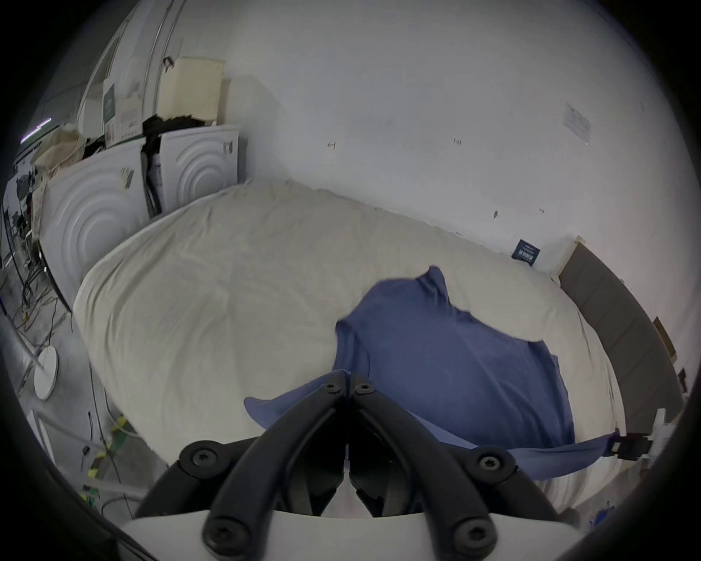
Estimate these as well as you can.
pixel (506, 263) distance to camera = 84 cm.
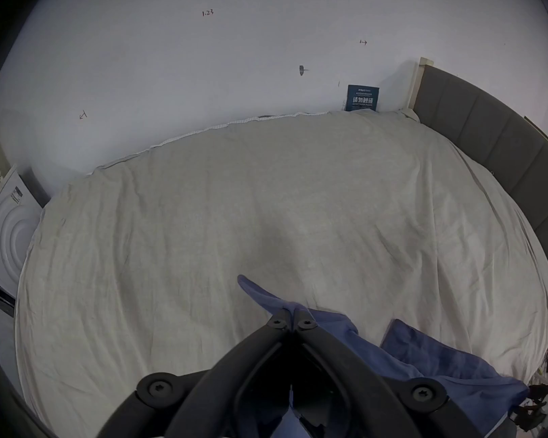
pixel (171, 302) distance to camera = 26 cm.
